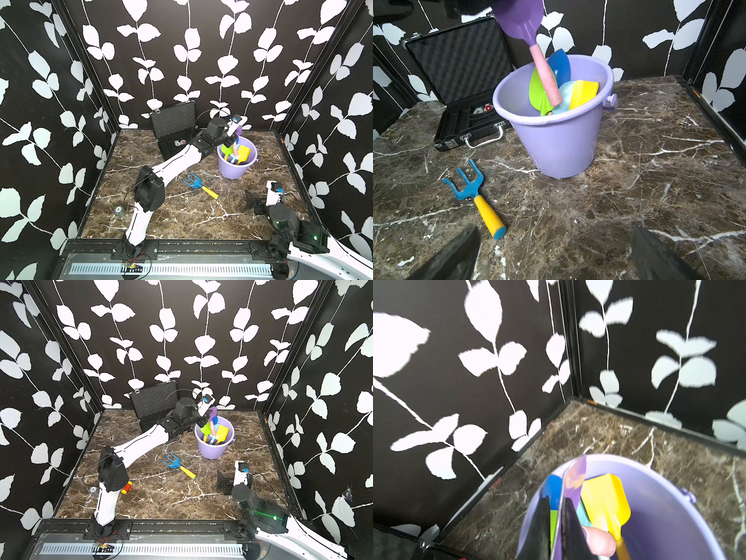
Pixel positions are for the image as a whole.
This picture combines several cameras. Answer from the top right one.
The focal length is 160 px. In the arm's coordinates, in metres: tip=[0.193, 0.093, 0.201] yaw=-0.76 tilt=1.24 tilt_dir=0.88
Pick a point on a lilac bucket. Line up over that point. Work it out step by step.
Lilac bucket: at (561, 145)
Where the gripper would land: (579, 278)
Offset right in the image ≈ -0.005 m
Offset up in the image ≈ 0.150 m
Image right, in the arm's axes = (cos(yaw), sin(yaw)) = (cos(-0.76), sin(-0.76)) = (0.725, -0.689)
Image up, in the arm's axes = (-sin(yaw), cos(yaw)) = (0.689, 0.725)
Move = offset right * image right + offset up * image up = -0.005 * (0.725, -0.689) + 0.150 * (0.689, 0.725) = (0.100, 0.112) m
Target = tip + move = (0.193, 0.093) + (0.100, 0.112) = (0.293, 0.205) m
Distance to move = sqrt(0.100^2 + 0.112^2) = 0.150 m
Already lined up (within 0.02 m)? 0.150 >= 0.02, so no
